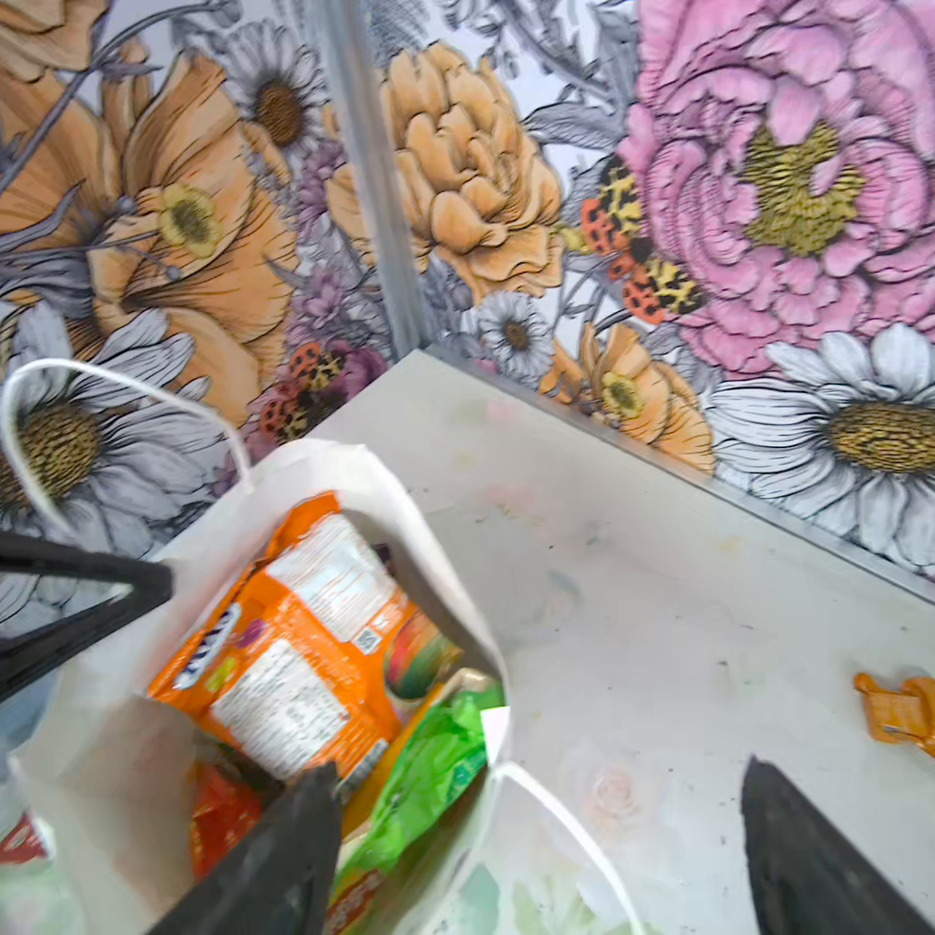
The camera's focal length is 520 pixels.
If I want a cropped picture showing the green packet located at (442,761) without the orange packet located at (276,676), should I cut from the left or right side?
left

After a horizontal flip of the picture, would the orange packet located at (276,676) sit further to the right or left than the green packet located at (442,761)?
right

